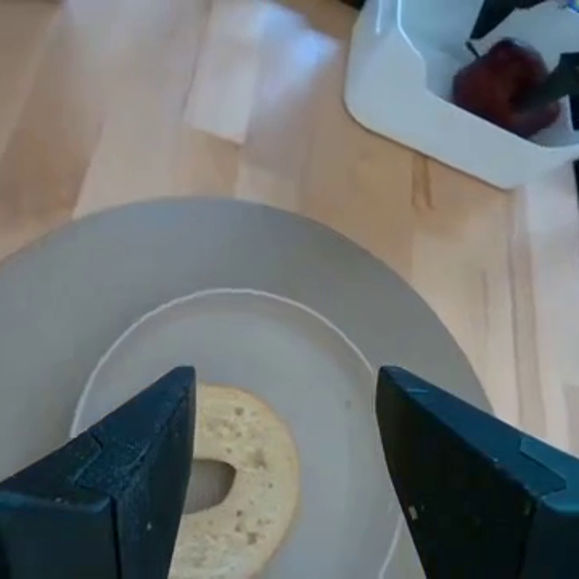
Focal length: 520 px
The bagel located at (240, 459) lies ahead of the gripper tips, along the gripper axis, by 13 centimeters.
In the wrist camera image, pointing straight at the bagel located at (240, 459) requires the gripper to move down.
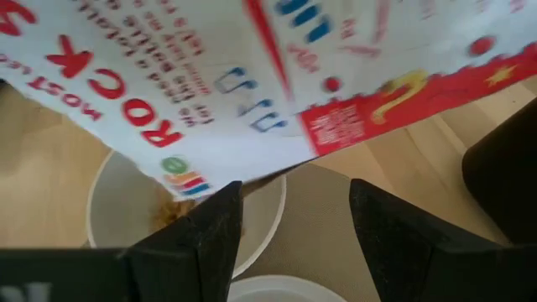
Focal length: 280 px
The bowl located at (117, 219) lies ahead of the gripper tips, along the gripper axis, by 9 centimeters.
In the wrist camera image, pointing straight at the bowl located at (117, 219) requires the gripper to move down.
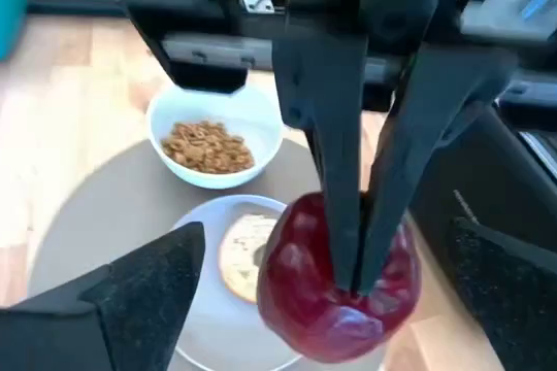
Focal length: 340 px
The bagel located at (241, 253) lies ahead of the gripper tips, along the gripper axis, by 22 centimeters.
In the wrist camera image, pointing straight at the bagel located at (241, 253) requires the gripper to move down.
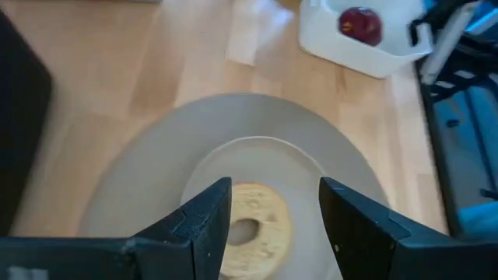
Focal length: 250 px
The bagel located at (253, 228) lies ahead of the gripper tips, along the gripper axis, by 13 centimeters.
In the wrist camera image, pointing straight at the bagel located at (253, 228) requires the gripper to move down.
